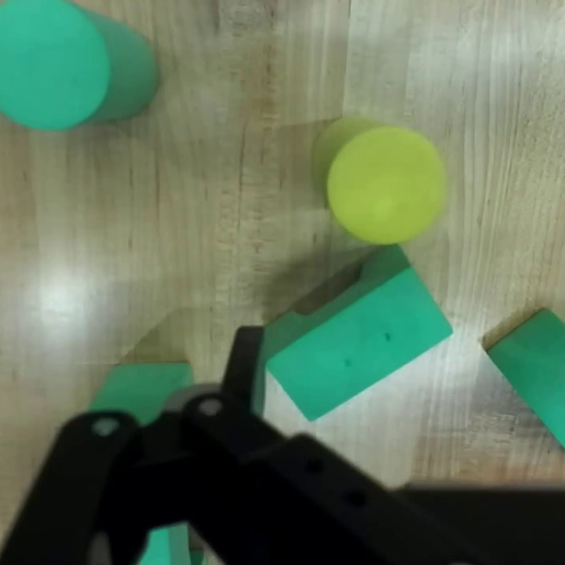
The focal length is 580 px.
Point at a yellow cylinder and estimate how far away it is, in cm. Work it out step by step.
Pixel: (387, 184)
Edge pixels: (362, 238), (392, 126)
Size in the image = sqrt((392 - 362)**2 + (238 - 126)**2) = 116 px
Actual size ~ 3.6 cm
Depth = focal length * actual size / size in the image = 580 * 3.6 / 116 = 18.0 cm
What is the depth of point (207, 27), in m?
0.237
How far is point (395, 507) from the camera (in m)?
0.080
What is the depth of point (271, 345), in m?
0.258
